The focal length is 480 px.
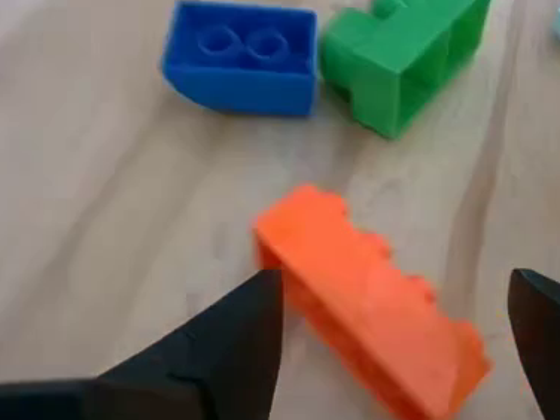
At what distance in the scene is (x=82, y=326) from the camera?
14.1 centimetres

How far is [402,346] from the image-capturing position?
10.1 cm

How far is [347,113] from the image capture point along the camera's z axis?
6.79 inches

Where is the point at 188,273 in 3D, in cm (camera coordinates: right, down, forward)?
(-2.6, 1.8, 14.7)

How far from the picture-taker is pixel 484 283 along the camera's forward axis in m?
0.140

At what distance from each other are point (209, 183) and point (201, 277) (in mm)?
32

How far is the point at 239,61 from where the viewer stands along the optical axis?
163 millimetres

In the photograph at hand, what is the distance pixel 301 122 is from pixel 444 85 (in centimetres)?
5.7

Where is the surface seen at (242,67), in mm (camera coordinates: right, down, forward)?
(-12, -48, 164)

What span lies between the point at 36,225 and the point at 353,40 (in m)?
0.112

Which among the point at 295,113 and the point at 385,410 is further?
the point at 295,113

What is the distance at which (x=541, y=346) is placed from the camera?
8.4 cm

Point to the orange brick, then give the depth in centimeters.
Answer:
(376, 326), 10.3 centimeters

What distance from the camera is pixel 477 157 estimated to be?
0.162 metres

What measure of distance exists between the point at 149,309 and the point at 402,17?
0.392ft

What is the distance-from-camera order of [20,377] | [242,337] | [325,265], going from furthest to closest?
[20,377] > [325,265] > [242,337]

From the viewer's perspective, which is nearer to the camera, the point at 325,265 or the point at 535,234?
the point at 325,265

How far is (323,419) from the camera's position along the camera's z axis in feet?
0.413
